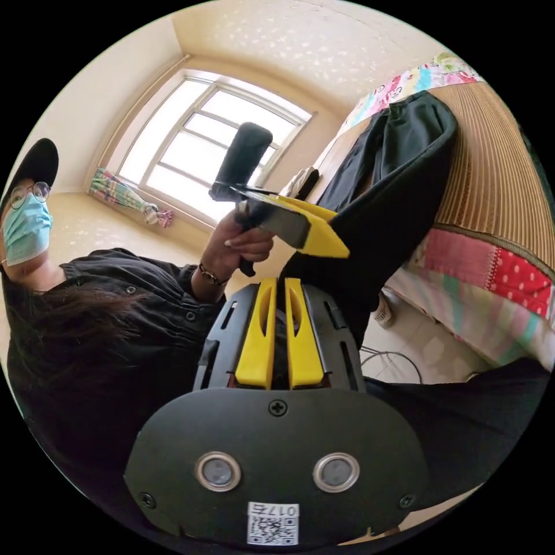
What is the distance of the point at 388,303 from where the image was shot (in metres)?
0.799

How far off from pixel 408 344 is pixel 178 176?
2569 mm

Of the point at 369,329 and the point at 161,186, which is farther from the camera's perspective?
the point at 161,186

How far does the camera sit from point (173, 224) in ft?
4.978

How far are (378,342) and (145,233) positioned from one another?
7.107 ft

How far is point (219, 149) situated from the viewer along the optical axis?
1.435 m

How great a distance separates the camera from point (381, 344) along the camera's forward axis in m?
0.750

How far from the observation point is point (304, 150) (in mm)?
1427

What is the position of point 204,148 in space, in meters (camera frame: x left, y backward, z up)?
(0.871, -1.397, 1.602)

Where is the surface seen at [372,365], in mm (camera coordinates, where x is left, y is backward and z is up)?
(-522, -740, -443)

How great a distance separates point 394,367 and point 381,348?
138mm

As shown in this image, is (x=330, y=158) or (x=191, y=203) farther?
(x=191, y=203)

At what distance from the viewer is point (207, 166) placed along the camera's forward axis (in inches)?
58.99

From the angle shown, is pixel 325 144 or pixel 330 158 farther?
pixel 325 144

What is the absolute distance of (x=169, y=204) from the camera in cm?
142.9

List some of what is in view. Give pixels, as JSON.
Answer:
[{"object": "pants", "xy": [399, 191]}]

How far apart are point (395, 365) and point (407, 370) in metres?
0.074

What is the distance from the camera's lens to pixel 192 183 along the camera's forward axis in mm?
1537
